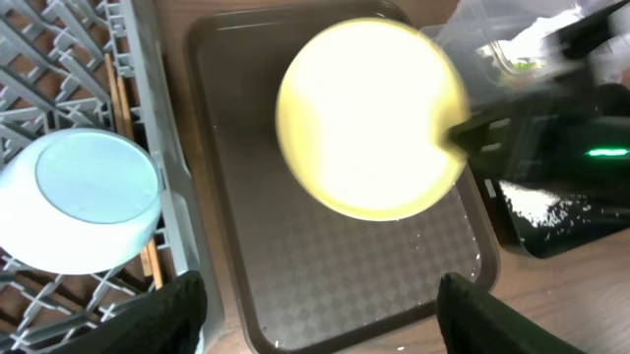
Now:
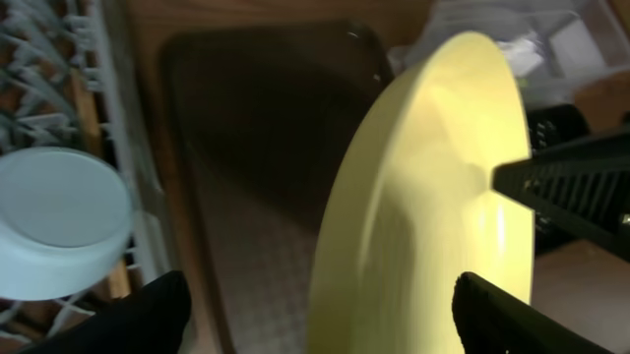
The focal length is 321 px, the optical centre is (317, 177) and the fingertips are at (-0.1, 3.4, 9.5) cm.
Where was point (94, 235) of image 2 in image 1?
[126, 212]
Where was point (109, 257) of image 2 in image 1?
[141, 235]
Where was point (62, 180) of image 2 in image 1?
[96, 159]
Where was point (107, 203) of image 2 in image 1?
[138, 182]
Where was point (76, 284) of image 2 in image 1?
[110, 260]
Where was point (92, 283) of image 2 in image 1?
[125, 260]
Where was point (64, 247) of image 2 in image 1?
[99, 223]
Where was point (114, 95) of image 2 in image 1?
[144, 79]
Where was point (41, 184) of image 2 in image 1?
[77, 163]
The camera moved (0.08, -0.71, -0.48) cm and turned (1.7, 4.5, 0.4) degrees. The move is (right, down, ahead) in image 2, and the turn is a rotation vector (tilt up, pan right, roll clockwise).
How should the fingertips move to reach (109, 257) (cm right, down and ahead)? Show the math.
Same point in image 1: (141, 235)
Lens distortion: small
Corrected for the turn = (141, 235) rotated by (-1.7, -4.5, -0.4) degrees = (106, 249)
Shift in y = 249 - 257 = -8 px, too small to triangulate
Estimated depth ≈ 24.4 cm
Right of the camera ≈ -16.0 cm
Down from the camera ≈ 6.1 cm
From the fingertips = (right, down, depth) - fingertips = (-16.0, 6.1, 24.4) - (-0.1, 3.4, 9.5) = (-15.9, 2.7, 14.9) cm
Would closing now pinch that exact spot? no
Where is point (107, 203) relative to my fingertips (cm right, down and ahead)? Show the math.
Same point in image 1: (138, 182)
Lens distortion: small, but the point shifts too little to triangulate reliably
Estimated depth ≈ 24.9 cm
Right of the camera = (x - centre x) × depth / focal length = (107 - 317) × 24.9 / 321 = -16.3 cm
Down from the camera = (y - centre y) × depth / focal length = (203 - 177) × 24.9 / 321 = 2.0 cm
From the fingertips = (right, down, depth) - fingertips = (-16.3, 2.0, 24.9) - (-0.1, 3.4, 9.5) = (-16.2, -1.4, 15.4) cm
Would closing now pinch that exact spot? no
